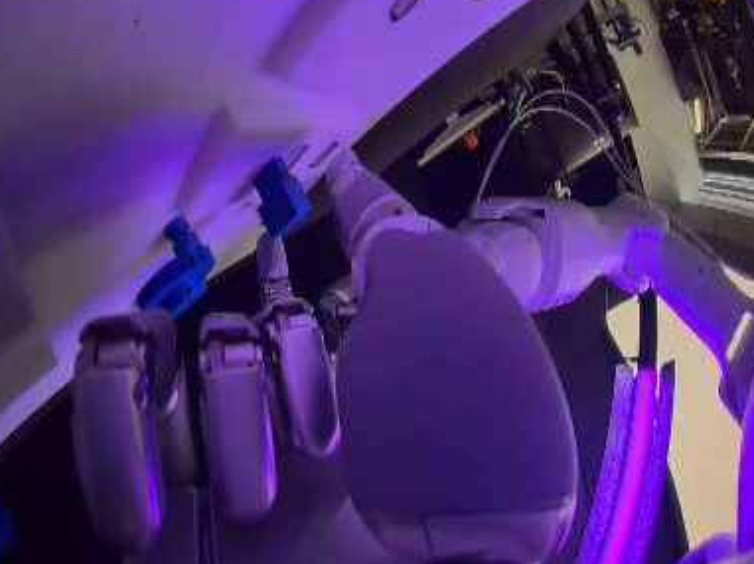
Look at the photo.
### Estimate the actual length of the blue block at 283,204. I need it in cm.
Approximately 3.0 cm.

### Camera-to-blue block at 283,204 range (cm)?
It's about 11.8 cm away.

